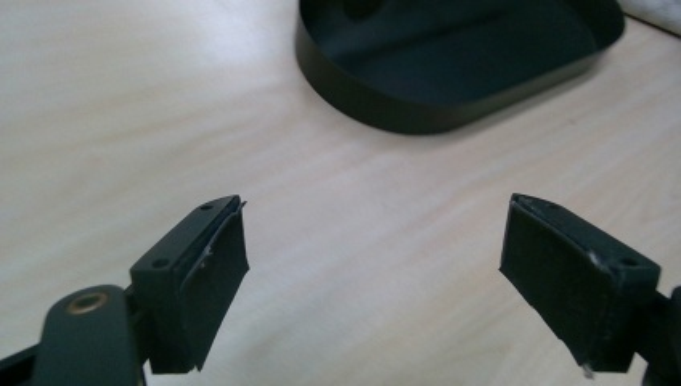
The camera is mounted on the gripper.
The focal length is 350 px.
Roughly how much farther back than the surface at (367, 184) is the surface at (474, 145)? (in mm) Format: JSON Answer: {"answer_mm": 31}
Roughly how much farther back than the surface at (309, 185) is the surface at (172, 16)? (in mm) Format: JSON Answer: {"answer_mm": 42}
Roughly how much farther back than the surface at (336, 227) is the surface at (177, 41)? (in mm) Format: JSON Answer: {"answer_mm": 41}
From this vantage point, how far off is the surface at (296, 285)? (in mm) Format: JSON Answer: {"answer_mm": 163}
